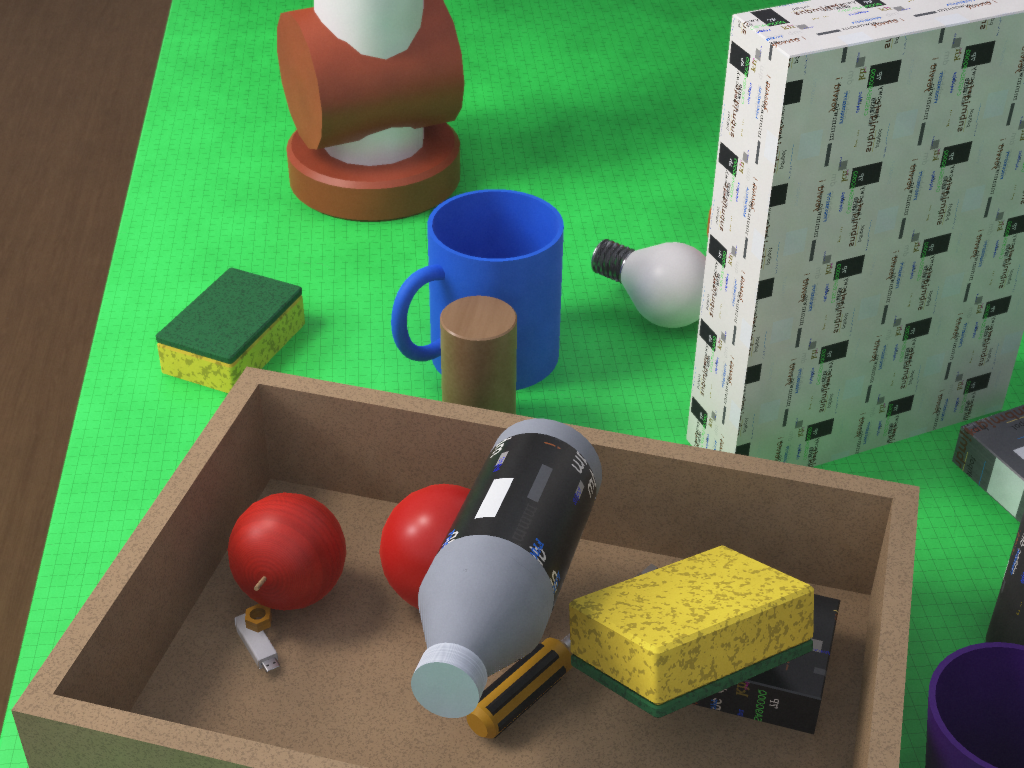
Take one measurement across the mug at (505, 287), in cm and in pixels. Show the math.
True size ≈ 9.4 cm
Endpoints: (419, 269), (560, 299)
Size in the image = √((560 − 419)² + (299 − 269)²) = 144 px
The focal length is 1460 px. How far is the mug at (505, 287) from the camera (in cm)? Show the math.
Distance from the camera = focal length × true size / size in the image = 1460 × 9.4 / 144 = 95.3 cm
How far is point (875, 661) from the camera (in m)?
0.683
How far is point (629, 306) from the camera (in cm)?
102.5
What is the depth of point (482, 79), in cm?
130.1
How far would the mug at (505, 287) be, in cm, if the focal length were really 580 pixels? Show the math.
Distance from the camera = focal length × true size / size in the image = 580 × 9.4 / 144 = 37.9 cm
